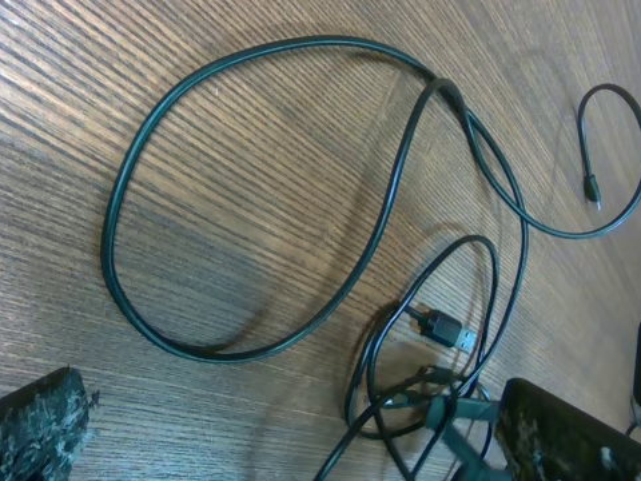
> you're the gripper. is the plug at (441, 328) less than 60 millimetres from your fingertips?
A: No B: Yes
A
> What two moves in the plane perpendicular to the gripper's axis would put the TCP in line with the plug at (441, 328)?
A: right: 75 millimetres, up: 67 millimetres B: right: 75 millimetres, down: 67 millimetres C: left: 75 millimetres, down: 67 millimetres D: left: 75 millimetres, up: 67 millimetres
B
